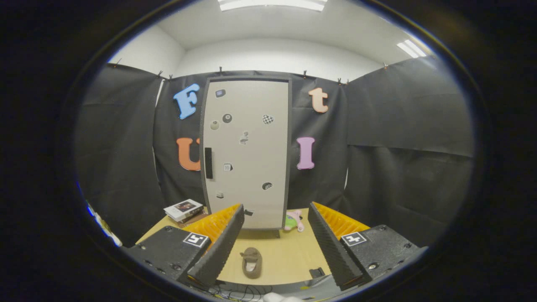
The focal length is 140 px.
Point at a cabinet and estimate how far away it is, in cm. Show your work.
Location: (247, 155)
Endpoints: (202, 150), (287, 153)
Span in the image = sqrt((287 - 202)^2 + (153 - 150)^2) = 85 px
Physical span: about 35.6 cm
Distance = focal length * physical span / span in the image = 140 * 35.6 / 85 = 58.6 cm
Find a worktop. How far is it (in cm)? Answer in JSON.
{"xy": [289, 256], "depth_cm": 48.6}
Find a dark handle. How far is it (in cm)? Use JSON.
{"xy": [207, 163], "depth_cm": 52.9}
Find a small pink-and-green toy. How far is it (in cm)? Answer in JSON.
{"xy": [293, 221], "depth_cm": 76.5}
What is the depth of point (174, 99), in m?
0.971
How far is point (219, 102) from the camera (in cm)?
50.9
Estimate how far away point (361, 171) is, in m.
1.073
